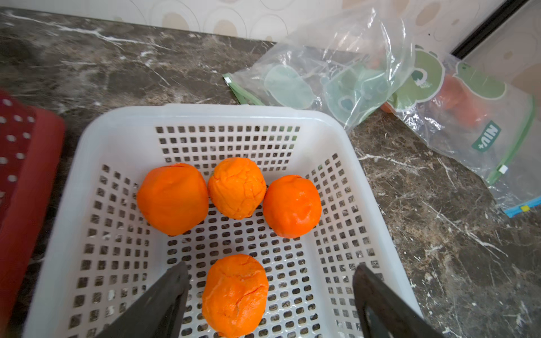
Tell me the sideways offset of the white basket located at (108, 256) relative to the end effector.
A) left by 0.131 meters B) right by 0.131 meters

A

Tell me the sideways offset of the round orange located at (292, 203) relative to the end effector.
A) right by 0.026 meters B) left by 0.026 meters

A

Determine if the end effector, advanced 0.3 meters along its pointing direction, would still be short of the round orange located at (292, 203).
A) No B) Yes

A

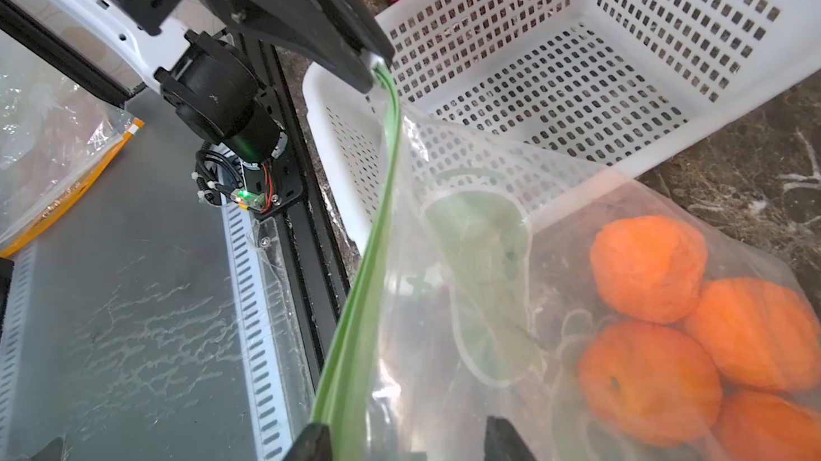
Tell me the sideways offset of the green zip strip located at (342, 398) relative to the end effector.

Left by 0.017 meters

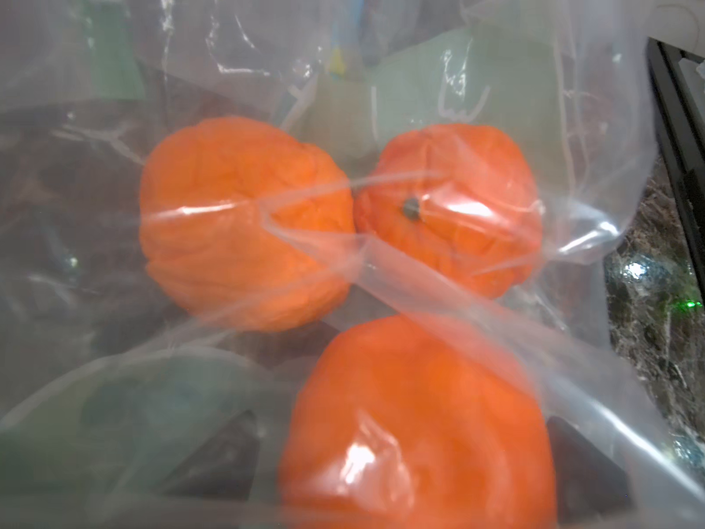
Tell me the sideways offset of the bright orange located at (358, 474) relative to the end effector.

Left by 0.009 meters

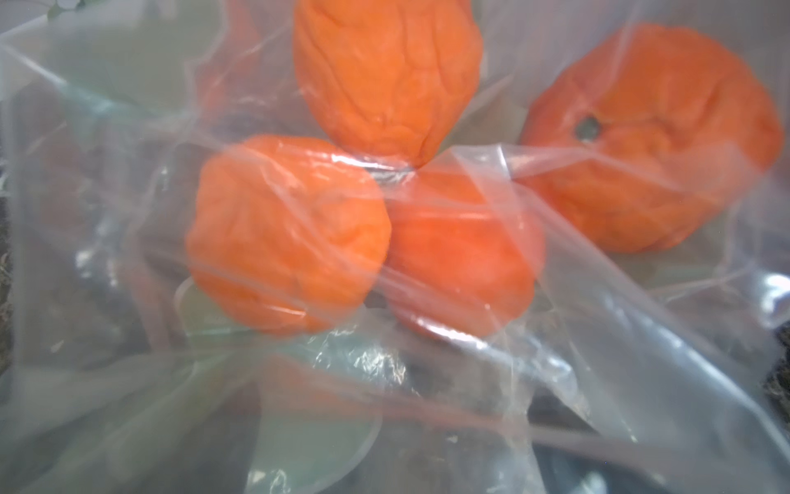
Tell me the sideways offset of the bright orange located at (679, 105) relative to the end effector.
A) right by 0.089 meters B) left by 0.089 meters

A

